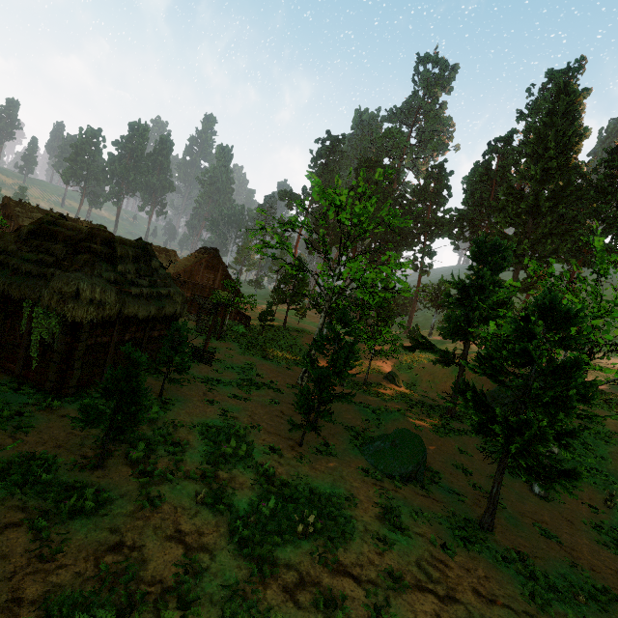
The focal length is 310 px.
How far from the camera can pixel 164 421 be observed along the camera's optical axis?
1234cm

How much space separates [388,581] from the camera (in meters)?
7.85

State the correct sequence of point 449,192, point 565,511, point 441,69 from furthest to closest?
point 441,69
point 449,192
point 565,511

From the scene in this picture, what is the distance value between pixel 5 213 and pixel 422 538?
171 feet

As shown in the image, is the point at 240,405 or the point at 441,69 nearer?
the point at 240,405

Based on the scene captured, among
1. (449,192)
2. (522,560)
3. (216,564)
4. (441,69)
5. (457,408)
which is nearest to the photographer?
(216,564)

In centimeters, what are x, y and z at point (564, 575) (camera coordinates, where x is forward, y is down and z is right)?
(977, 841, 808)

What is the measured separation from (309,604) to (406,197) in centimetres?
5600

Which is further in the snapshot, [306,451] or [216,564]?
[306,451]

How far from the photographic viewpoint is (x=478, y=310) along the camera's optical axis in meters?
22.1

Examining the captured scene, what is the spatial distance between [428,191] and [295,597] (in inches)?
2371

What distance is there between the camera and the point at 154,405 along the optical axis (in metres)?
13.0

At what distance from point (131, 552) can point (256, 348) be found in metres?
20.2

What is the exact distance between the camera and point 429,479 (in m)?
13.6

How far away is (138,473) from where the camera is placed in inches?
360

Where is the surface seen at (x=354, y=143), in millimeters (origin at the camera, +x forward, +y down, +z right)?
(74438, -39894, 11049)

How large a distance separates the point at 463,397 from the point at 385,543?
5926 mm

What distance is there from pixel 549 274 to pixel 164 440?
18316mm

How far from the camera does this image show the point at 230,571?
7.04 m

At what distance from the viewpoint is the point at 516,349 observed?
10.3 m

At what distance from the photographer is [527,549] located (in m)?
10.5

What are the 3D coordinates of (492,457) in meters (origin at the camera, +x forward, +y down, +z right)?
(17.14, 8.22, 10.20)

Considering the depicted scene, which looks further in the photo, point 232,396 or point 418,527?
point 232,396
